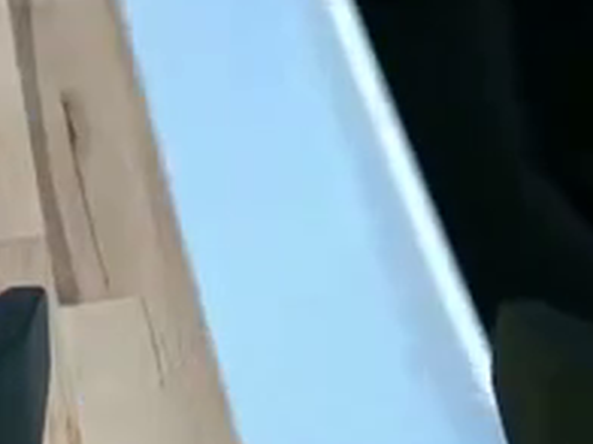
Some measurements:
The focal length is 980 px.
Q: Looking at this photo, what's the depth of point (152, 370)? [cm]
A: 38.4
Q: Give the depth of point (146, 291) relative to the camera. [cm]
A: 39.7
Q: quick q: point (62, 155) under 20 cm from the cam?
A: no
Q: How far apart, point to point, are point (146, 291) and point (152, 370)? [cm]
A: 3.3
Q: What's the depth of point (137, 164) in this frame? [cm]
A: 41.9
